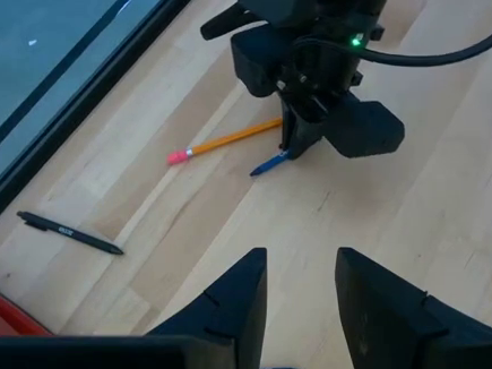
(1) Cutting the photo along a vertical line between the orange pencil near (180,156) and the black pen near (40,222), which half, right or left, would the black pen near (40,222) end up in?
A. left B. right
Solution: A
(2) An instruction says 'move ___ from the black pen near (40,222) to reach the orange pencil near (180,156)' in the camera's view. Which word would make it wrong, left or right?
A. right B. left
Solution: B
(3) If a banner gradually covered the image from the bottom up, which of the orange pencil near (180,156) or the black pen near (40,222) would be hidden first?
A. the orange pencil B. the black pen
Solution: B
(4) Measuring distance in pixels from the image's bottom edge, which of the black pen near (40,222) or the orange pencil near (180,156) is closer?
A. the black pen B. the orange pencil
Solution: A
